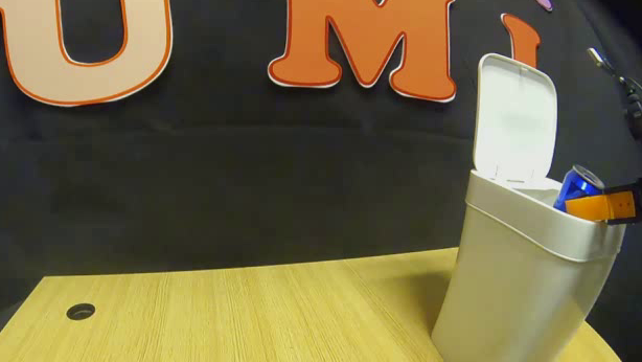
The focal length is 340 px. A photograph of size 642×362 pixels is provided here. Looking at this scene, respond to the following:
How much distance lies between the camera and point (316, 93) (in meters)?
0.512

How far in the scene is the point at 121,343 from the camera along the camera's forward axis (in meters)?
0.371

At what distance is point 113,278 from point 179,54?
481mm

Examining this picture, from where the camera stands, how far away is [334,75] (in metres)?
0.509

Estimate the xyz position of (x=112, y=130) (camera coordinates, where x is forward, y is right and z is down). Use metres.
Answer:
(0.423, -0.296, -0.099)

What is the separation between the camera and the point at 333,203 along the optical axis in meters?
0.599

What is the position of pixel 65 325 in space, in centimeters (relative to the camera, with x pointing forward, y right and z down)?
(37.4, -40.3, 26.3)

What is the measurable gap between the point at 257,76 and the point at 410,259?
507mm

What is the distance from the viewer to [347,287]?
0.596 meters

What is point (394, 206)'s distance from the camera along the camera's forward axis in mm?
648

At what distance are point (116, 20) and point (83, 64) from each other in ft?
0.295

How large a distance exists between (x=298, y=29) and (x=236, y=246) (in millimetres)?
428

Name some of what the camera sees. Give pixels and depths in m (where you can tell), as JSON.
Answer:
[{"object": "pop can", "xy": [576, 184]}, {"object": "white desktop bin", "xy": [521, 295]}, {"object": "wooden table", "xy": [234, 330], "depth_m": 0.447}]

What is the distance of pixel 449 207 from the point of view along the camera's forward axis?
690 millimetres

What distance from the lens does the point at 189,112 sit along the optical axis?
17.98 inches

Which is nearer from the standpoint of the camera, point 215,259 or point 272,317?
point 272,317

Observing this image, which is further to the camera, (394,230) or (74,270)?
(394,230)

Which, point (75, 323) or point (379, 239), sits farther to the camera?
point (379, 239)
